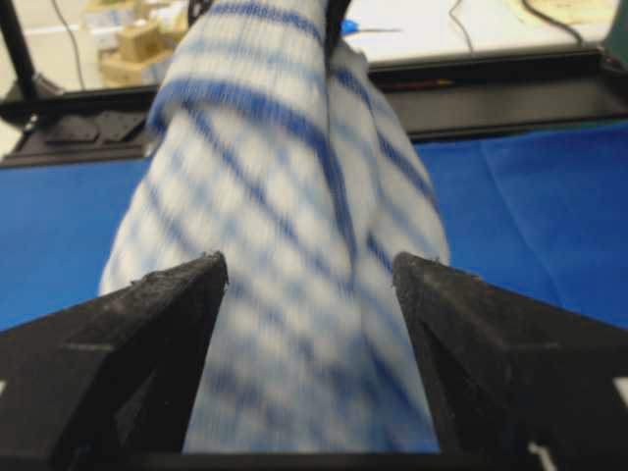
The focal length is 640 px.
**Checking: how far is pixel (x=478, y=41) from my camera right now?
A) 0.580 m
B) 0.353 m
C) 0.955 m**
C

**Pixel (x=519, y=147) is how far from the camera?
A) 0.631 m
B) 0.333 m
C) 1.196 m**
A

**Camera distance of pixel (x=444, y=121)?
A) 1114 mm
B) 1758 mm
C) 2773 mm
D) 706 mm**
D

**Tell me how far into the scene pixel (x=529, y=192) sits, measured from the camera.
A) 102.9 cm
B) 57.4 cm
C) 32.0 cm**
B

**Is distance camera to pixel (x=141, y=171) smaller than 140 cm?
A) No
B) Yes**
B

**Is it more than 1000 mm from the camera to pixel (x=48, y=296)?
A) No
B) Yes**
A

